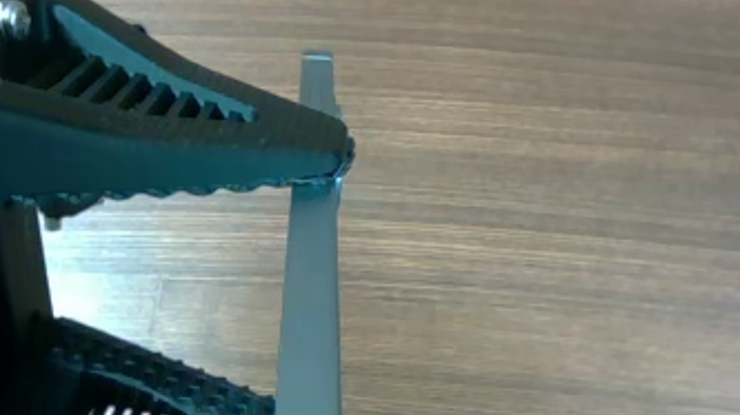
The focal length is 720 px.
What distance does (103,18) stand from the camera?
0.14m

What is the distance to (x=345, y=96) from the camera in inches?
20.10

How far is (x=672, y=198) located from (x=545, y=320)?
12.2 cm

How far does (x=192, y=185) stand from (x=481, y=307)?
0.35 metres

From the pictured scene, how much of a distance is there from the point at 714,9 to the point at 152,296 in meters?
0.45

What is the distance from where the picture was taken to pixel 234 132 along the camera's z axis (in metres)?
0.12

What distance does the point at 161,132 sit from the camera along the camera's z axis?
114 millimetres

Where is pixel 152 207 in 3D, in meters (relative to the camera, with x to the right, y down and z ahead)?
(-0.145, 0.000, 0.470)

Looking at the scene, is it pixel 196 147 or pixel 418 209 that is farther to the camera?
pixel 418 209

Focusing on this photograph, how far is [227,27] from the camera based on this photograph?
530mm

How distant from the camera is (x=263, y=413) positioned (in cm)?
17.0

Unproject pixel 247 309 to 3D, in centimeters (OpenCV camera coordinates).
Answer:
(-7.7, 6.4, 44.4)

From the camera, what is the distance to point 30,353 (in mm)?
170

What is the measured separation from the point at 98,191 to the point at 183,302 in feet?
1.15

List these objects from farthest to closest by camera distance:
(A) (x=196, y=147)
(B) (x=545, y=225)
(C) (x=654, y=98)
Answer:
(C) (x=654, y=98) > (B) (x=545, y=225) > (A) (x=196, y=147)

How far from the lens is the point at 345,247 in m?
0.46

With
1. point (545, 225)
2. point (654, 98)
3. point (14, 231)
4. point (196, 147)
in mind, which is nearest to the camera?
point (196, 147)

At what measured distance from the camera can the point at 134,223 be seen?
465 mm

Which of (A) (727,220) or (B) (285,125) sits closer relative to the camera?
(B) (285,125)

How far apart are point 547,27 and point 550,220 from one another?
152 mm

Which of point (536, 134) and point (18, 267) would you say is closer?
point (18, 267)

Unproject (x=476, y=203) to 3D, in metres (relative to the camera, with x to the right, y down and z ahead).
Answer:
(0.068, -0.002, 0.480)

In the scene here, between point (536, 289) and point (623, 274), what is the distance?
0.183ft
